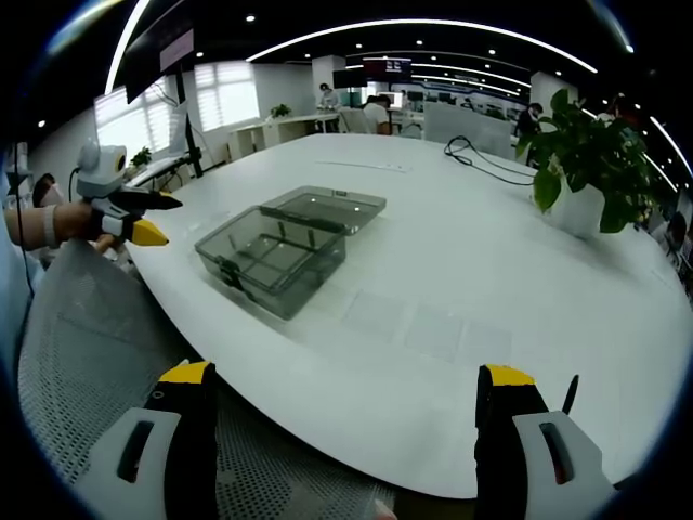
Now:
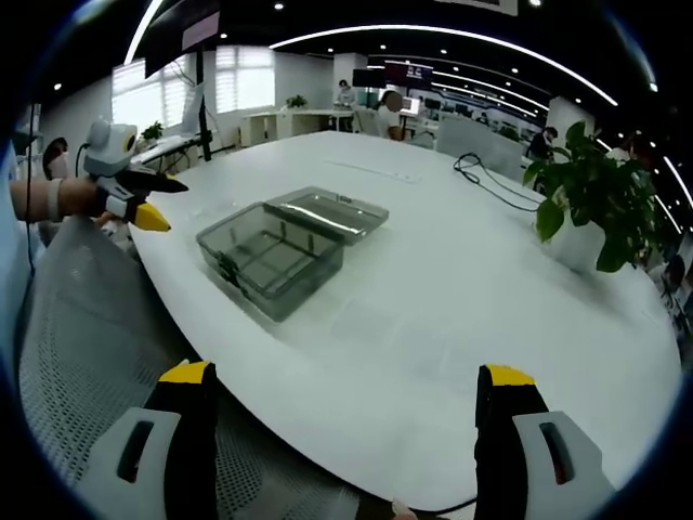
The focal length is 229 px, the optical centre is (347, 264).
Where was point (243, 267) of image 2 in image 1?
[245, 270]
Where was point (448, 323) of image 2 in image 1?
[460, 301]
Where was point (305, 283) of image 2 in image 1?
[310, 277]
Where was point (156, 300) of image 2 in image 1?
[161, 315]
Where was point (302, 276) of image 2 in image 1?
[305, 269]
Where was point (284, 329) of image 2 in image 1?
[293, 327]
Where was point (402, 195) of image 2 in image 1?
[396, 184]
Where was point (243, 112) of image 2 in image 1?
[228, 127]
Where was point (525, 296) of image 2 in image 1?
[533, 267]
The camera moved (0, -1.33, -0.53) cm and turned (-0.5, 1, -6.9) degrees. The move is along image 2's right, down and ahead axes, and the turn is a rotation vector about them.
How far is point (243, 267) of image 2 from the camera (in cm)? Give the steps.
In image 1: (245, 270)
Lens distortion: too large to triangulate
Depth by eye ≈ 27.3 cm
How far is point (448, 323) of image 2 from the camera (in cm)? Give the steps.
In image 1: (460, 301)
Lens distortion: too large to triangulate
Depth by eye ≈ 22.5 cm
